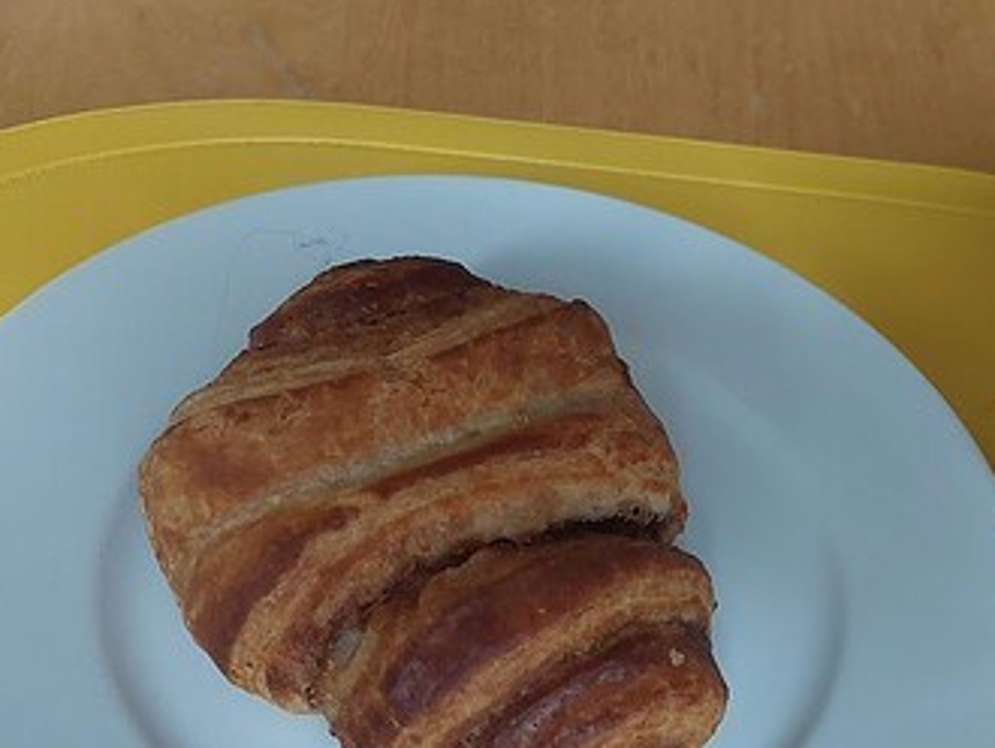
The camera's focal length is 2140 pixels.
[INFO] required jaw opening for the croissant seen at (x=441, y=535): 10.3 centimetres
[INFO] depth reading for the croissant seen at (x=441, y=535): 36.7 centimetres
